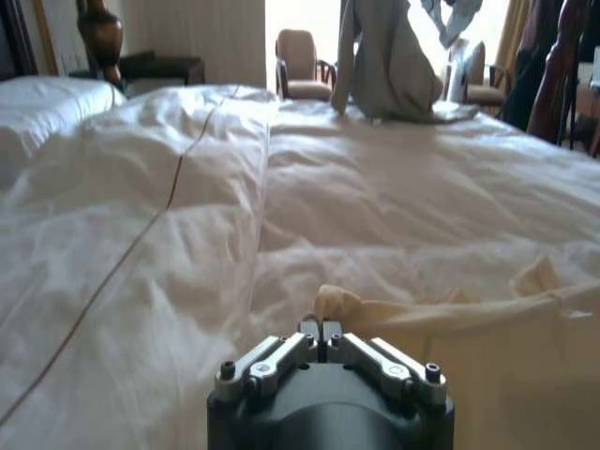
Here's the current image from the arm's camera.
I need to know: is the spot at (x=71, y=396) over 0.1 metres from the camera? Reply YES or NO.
YES.
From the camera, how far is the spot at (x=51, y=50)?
1.6 metres.
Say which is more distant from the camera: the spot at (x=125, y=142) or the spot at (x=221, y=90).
The spot at (x=221, y=90).
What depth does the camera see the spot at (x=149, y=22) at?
2.9 metres.
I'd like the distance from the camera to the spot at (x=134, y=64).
2.3 metres.
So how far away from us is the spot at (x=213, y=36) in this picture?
3.0 metres.
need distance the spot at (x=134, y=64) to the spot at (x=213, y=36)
0.9 metres.
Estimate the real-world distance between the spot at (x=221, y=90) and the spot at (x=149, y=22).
2.1 metres.
